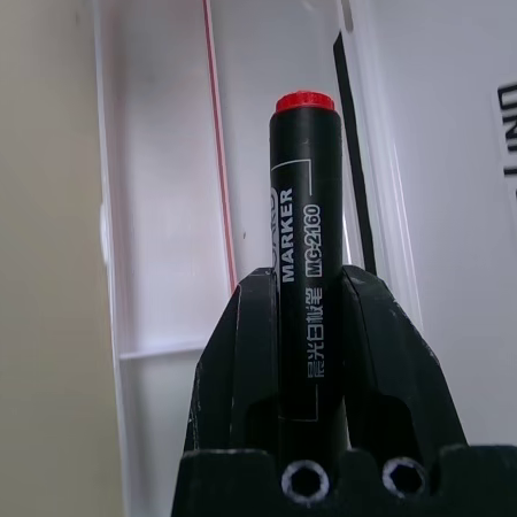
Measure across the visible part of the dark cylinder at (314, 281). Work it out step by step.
True size ≈ 1.5 cm
Edges: (276, 282), (339, 281)
Size in pixels = √((339 − 276)² + (282 − 281)²) = 63 px
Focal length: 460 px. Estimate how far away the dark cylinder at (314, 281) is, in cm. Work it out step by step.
Depth = focal length × true size ÷ size in pixels = 460 × 1.5 ÷ 63 = 11.0 cm
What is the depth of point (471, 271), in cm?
11.1
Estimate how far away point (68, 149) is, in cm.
14.0
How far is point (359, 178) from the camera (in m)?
0.145
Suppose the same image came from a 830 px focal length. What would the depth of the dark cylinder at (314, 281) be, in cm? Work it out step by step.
Depth = focal length × true size ÷ size in pixels = 830 × 1.5 ÷ 63 = 19.8 cm
